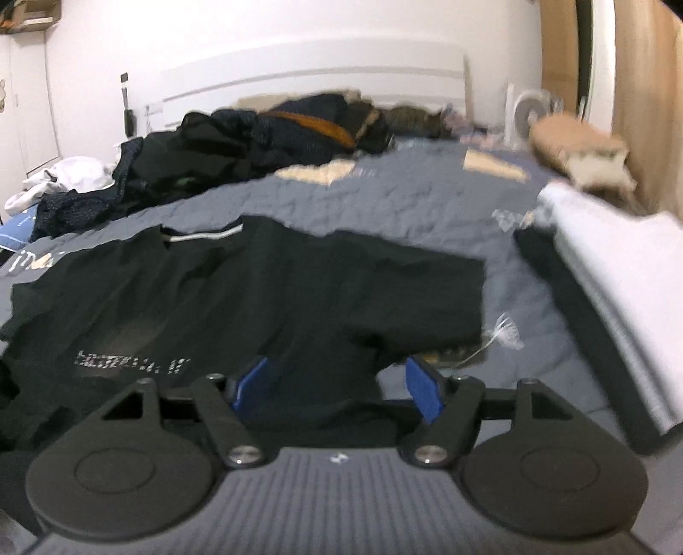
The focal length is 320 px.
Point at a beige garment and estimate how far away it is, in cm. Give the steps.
Location: (335, 170)
Edge pixels: (285, 179), (352, 170)
Size in the image = √((352 − 285)² + (179 − 170)²) = 68 px
Real size ≈ 17.1 cm
Depth = focal length × real size ÷ size in the image = 320 × 17.1 ÷ 68 = 80.5 cm
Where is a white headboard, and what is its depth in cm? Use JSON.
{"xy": [421, 72], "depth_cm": 135.6}
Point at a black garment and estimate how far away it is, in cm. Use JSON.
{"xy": [587, 326], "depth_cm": 24.6}
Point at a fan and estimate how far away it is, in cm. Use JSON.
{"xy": [525, 106], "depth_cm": 120.6}
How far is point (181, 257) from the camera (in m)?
0.426
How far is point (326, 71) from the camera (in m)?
1.372
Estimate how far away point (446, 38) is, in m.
1.264
